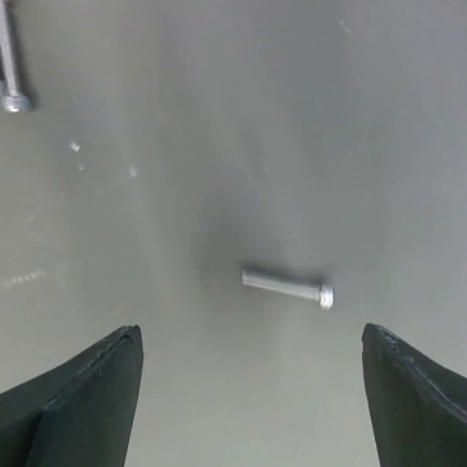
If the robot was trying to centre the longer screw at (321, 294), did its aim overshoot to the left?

Yes

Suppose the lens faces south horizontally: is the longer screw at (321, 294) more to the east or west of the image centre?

West

